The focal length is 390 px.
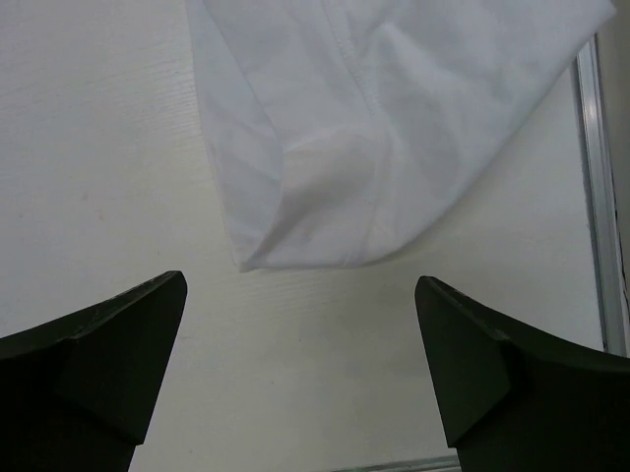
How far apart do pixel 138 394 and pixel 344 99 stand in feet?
0.708

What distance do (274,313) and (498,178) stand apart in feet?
0.694

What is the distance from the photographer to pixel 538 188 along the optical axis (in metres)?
0.294

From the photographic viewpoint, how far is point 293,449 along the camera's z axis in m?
0.359

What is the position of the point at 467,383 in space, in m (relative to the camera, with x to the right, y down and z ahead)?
(0.040, 0.038, 0.101)

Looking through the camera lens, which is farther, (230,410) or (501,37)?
(230,410)

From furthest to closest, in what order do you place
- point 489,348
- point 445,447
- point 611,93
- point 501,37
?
1. point 445,447
2. point 611,93
3. point 501,37
4. point 489,348

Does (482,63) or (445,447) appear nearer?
(482,63)

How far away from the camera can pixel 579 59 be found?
0.913ft

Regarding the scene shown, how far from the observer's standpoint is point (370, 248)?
0.249 metres

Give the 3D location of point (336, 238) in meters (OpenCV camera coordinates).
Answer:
(0.014, -0.002, 0.252)

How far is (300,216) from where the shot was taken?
254mm

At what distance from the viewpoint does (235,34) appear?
252 mm

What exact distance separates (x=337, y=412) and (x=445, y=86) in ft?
0.919

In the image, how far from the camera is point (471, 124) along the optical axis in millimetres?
214

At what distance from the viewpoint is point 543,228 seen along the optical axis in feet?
0.981

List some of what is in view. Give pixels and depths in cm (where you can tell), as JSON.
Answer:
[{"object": "metal rail", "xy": [594, 197], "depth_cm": 29.2}, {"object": "clothing", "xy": [394, 118]}]

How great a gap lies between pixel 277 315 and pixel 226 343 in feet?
0.178
